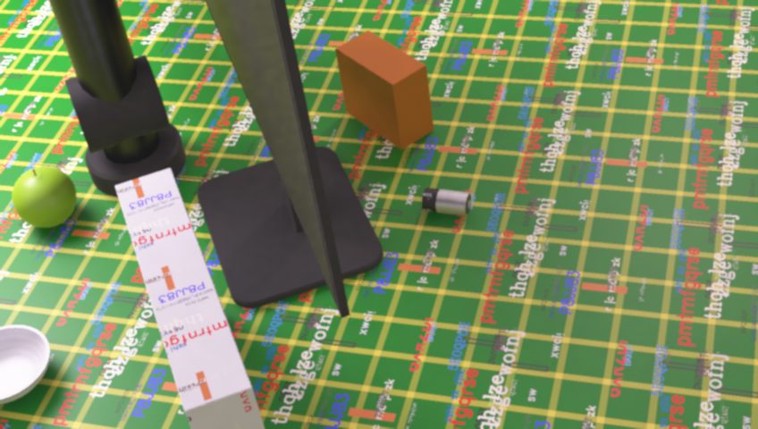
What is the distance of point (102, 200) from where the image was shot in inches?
56.27

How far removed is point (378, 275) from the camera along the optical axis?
1.28 meters

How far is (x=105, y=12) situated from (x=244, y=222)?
10.78 inches

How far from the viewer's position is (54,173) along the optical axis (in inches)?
54.24

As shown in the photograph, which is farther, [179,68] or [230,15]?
[179,68]

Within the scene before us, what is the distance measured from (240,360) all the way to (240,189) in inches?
18.48

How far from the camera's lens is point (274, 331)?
1.24 meters

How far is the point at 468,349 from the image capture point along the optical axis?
1.20 m

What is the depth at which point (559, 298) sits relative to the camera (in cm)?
122.9

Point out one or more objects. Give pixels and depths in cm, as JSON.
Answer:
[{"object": "monitor", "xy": [256, 194], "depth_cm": 138.8}, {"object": "box", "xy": [187, 307], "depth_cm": 100.4}]

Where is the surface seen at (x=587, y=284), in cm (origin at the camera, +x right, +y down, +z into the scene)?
(21.4, 7.2, 123.8)

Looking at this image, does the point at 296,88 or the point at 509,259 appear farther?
the point at 509,259

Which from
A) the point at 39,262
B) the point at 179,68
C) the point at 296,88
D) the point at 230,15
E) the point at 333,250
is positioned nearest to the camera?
the point at 296,88

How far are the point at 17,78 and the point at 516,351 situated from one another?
83.6 cm

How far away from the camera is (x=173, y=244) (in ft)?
3.48

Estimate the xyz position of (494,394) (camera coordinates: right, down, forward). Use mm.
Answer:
(110, 172, 1150)

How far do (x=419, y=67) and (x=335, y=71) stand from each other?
0.21 m

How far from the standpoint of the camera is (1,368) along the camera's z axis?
4.090 ft
